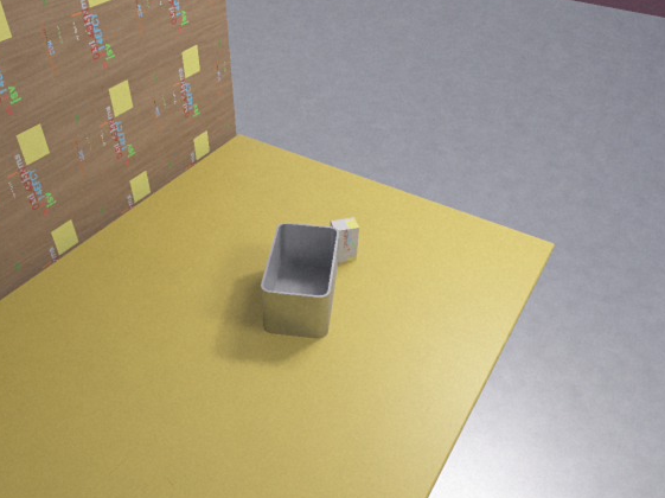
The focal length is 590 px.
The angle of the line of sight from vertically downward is 50 deg.
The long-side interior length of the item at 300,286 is 187 millimetres.
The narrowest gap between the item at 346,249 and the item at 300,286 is 12 millimetres.
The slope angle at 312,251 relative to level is 90 deg.
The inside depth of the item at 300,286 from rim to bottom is 102 millimetres.
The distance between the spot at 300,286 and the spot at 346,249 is 125 millimetres.
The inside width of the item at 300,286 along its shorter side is 113 millimetres.
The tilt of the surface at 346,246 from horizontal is 90 deg.
